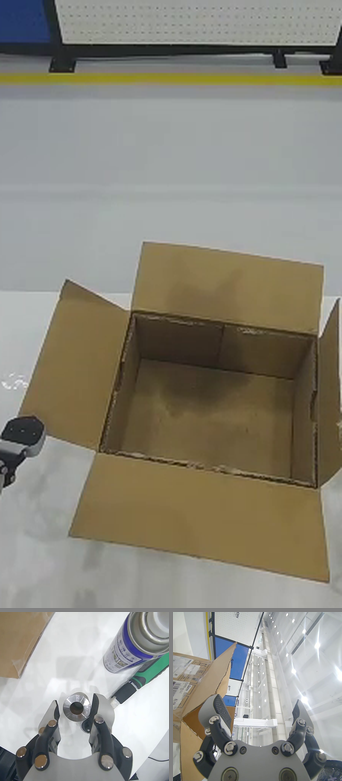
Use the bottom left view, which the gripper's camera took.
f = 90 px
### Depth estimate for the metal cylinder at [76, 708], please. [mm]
120 mm

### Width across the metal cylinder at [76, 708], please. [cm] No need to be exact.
4 cm

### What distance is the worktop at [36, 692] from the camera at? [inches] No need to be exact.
7 in

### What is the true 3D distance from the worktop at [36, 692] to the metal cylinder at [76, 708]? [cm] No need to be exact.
10 cm

